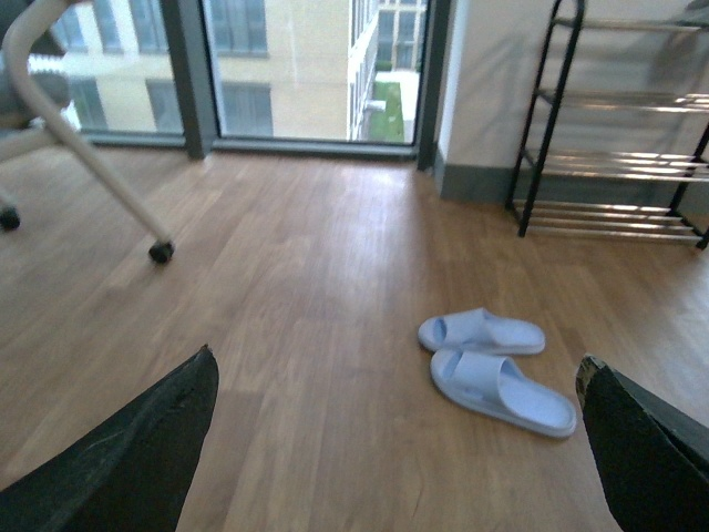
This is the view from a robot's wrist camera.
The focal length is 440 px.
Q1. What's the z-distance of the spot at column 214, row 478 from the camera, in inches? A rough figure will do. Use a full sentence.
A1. The range from the camera to the spot at column 214, row 478 is 24 in.

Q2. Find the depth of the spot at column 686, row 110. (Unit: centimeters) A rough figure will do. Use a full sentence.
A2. From where the picture was taken, the spot at column 686, row 110 is about 118 cm away.

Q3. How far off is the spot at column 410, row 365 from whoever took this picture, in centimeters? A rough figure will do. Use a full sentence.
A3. Relative to the camera, the spot at column 410, row 365 sits at a depth of 79 cm.

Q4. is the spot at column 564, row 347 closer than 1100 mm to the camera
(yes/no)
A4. Yes.

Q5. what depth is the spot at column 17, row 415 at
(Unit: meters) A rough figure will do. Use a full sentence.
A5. From where the picture was taken, the spot at column 17, row 415 is about 0.69 m away.

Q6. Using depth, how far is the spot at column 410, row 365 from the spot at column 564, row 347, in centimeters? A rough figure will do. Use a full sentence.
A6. The spot at column 410, row 365 and the spot at column 564, row 347 are 30 cm apart.

